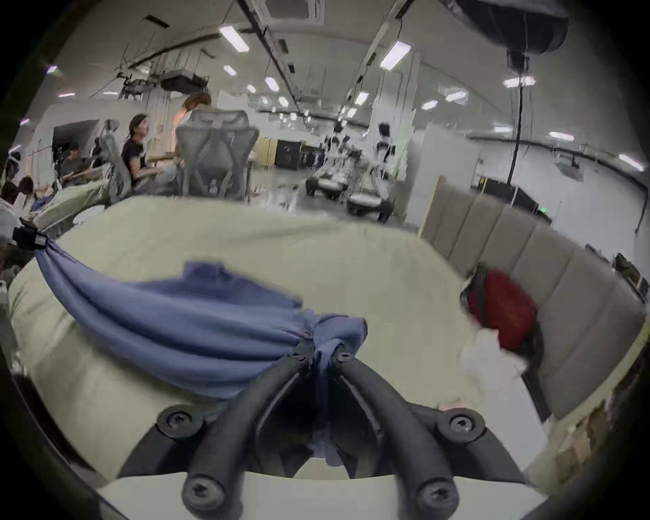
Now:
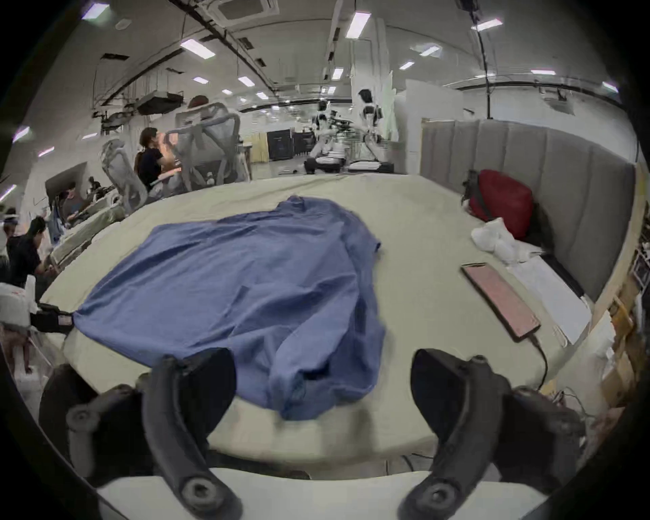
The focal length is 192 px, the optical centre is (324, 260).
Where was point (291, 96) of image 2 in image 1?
[311, 109]
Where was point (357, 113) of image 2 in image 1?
[371, 145]
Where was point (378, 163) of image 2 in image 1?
[379, 198]
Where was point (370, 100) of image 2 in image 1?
[387, 134]
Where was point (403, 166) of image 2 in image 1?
[403, 206]
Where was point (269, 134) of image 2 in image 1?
[280, 142]
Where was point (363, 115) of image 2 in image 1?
[376, 149]
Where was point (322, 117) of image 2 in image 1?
[335, 140]
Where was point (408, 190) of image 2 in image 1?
[407, 264]
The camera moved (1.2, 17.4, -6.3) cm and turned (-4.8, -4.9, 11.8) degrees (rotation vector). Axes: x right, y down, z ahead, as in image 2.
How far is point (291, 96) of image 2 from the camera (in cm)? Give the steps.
Match in image 1: (311, 109)
Lens distortion: too large to triangulate
Depth by eye ≈ 535.9 cm
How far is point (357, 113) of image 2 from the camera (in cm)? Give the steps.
Match in image 1: (371, 145)
Lens distortion: too large to triangulate
Depth by eye ≈ 223.3 cm
